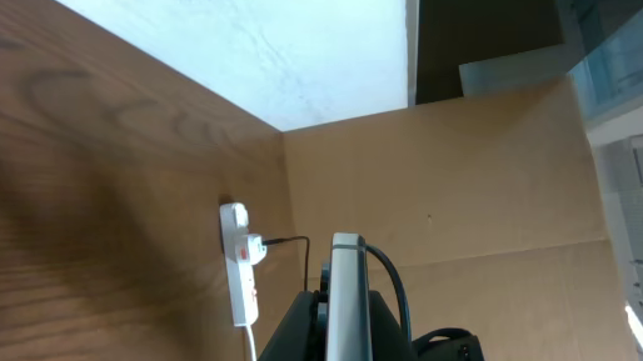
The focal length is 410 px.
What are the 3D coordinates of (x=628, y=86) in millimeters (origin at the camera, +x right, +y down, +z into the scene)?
(2092, -638, 2631)

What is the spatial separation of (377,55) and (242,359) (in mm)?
558

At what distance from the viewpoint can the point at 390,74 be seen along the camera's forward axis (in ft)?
2.576

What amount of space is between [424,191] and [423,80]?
0.949 feet

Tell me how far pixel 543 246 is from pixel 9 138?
3.315ft

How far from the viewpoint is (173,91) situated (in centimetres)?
61.3

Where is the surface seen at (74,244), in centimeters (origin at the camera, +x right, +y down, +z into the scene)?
(-23.2, 6.0, 39.2)

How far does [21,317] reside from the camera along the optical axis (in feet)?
1.090

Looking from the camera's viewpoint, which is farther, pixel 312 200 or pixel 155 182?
pixel 312 200

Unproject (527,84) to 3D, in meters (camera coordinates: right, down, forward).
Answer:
(0.511, -0.239, 0.976)

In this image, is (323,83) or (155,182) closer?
(155,182)

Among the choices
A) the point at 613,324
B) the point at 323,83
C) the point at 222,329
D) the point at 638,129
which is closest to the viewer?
the point at 222,329

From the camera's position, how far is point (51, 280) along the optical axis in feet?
1.192

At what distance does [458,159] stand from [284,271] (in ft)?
1.675

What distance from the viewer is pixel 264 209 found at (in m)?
0.912

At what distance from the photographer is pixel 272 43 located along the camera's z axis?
580 millimetres

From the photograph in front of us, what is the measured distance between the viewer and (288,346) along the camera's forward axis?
6.8 centimetres

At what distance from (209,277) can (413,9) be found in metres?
0.493

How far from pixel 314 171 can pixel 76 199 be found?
744 millimetres

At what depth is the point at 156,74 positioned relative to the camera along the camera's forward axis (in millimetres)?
575

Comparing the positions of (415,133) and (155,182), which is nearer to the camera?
(155,182)

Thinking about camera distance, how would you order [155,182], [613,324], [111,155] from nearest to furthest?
[111,155] → [155,182] → [613,324]

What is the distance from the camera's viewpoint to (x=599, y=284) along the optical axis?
909 millimetres
